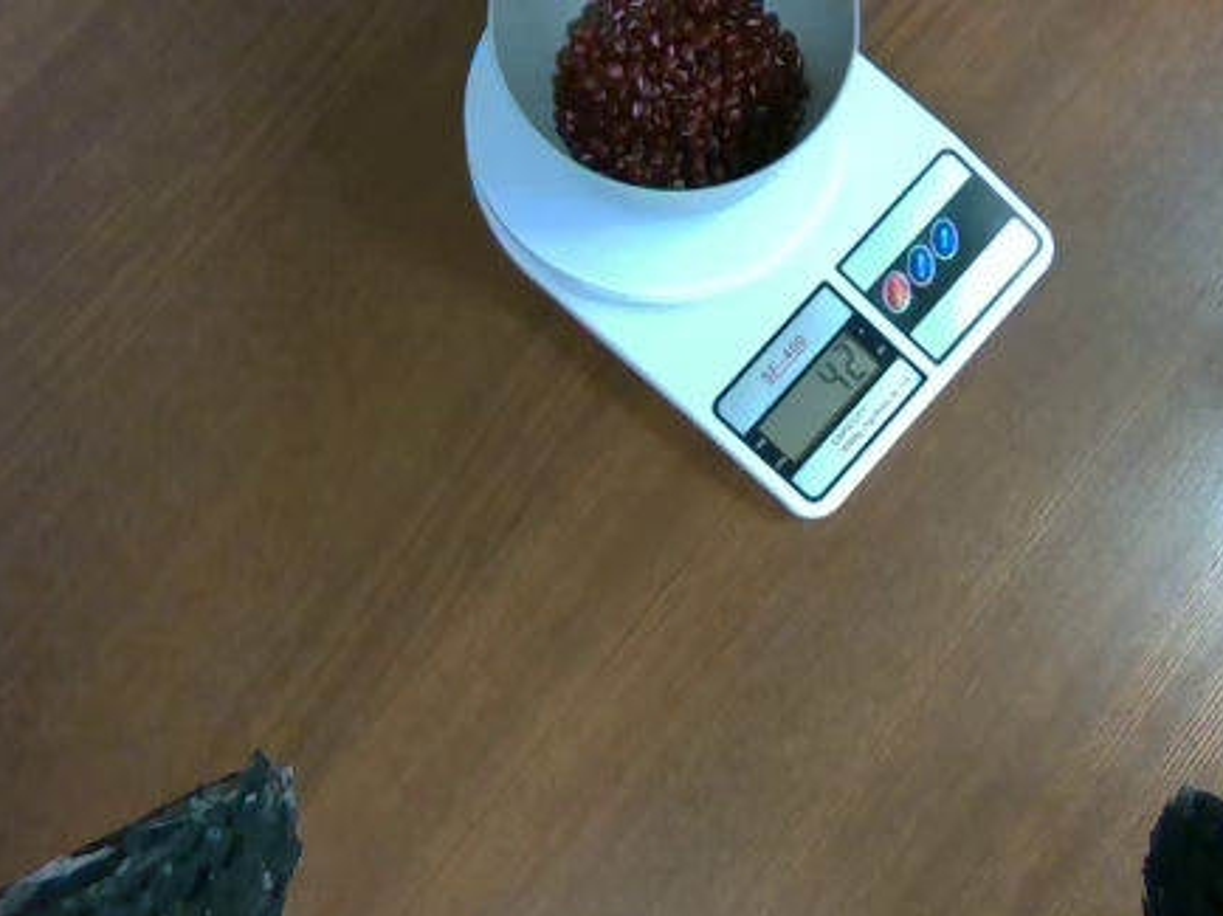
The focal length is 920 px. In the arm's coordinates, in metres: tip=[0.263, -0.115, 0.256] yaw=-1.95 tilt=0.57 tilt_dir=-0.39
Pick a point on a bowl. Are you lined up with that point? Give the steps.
Bowl: pixel (827, 74)
Going straight down, the gripper lands at: (731, 670)
Gap right in the picture ≈ 0.031 m
Gap up in the picture ≈ 0.209 m
Picture right, in the arm's axes = (cos(yaw), sin(yaw)) = (cos(-1.95), sin(-1.95)) = (-0.370, -0.929)
Picture up, in the arm's axes = (-sin(yaw), cos(yaw)) = (0.929, -0.370)
Move = gap right × picture right + gap up × picture up = 0.031 × (-0.370, -0.929) + 0.209 × (0.929, -0.370) = (0.183, -0.106) m
Goal = tip + move = (0.263, -0.115) + (0.183, -0.106) = (0.446, -0.221) m
Distance to move = √(0.183² + (-0.106)²) = 0.211 m
Lined up (within 0.02 m)? 0.211 ≥ 0.02, so no
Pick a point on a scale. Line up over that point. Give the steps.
Scale: pixel (796, 308)
Going straight down, the gripper lands at: (731, 670)
Gap right in the picture ≈ 0.023 m
Gap up in the picture ≈ 0.139 m
Picture right, in the arm's axes = (cos(yaw), sin(yaw)) = (cos(-1.95), sin(-1.95)) = (-0.370, -0.929)
Picture up, in the arm's axes = (-sin(yaw), cos(yaw)) = (0.929, -0.370)
Move = gap right × picture right + gap up × picture up = 0.023 × (-0.370, -0.929) + 0.139 × (0.929, -0.370) = (0.121, -0.073) m
Goal = tip + move = (0.263, -0.115) + (0.121, -0.073) = (0.384, -0.188) m
Distance to move = √(0.121² + (-0.073)²) = 0.141 m
Lined up to begin with (within 0.02 m)? 0.141 ≥ 0.02, so no
